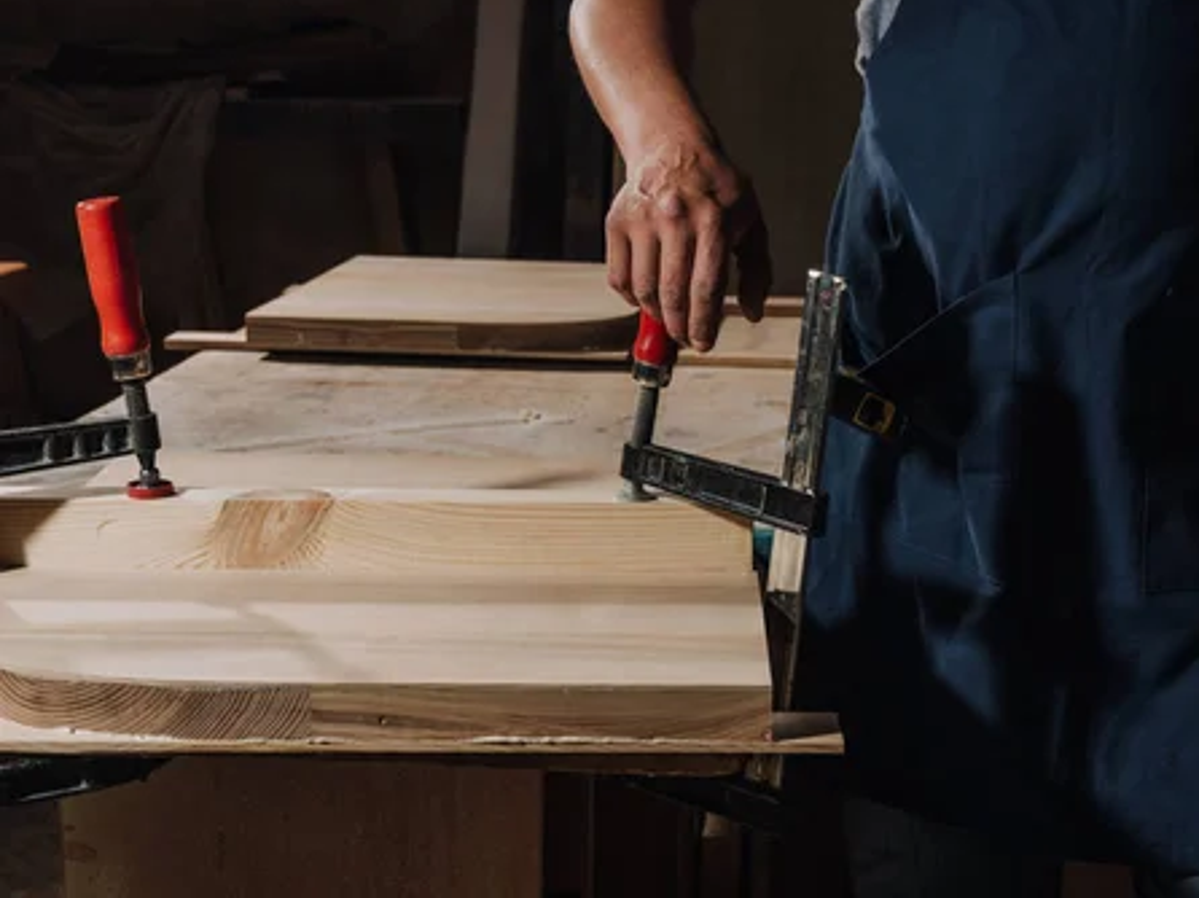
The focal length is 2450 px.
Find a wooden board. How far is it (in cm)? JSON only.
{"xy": [727, 353], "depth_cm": 264.7}
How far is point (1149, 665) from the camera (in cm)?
188.5
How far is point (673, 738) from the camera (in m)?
1.700
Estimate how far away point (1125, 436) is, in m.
1.858
